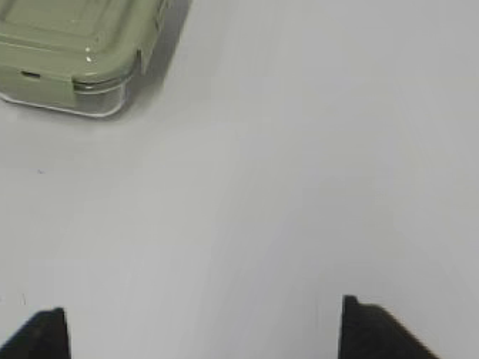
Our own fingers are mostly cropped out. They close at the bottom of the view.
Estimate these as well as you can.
From fingertips to the lid, what's the distance? Answer in cm.
32.1
